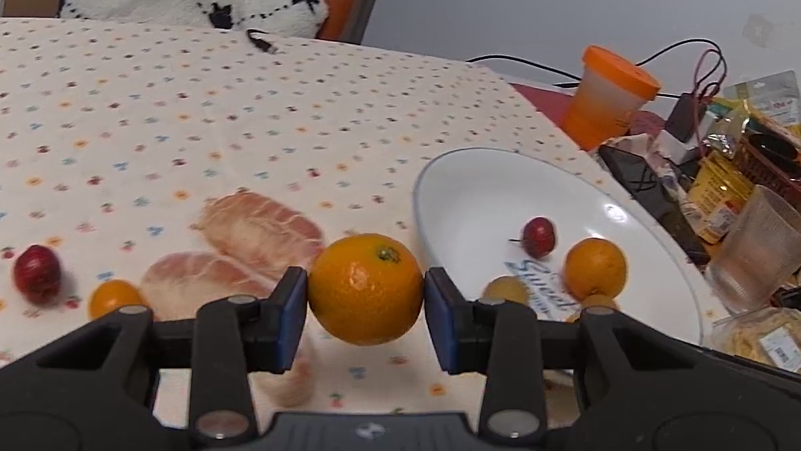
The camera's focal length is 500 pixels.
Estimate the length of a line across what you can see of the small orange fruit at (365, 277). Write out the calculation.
Real size ≈ 3.3 cm
Endpoints: (365, 234), (365, 345)
Size in the image = 345 - 234 = 111 px
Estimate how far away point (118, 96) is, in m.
0.331
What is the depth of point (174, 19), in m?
0.749
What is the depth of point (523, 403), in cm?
6.5
